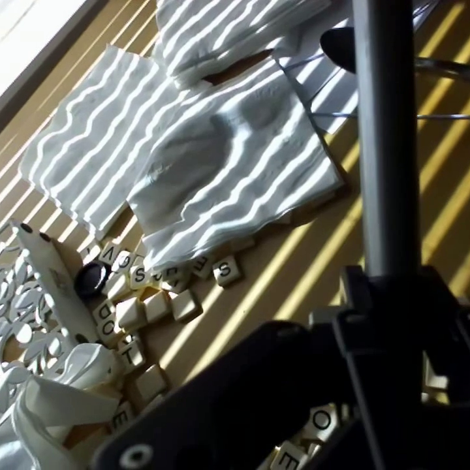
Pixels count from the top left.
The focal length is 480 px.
Compared to 30 cm, is the white terry cloth at (239, 167) wider?
A. No
B. Yes
Answer:
A. No
As seen in the photo, which lies farther from the camera: the white terry cloth at (239, 167) or the white towel at (85, 155)?
A. the white towel
B. the white terry cloth
Answer:
A. the white towel
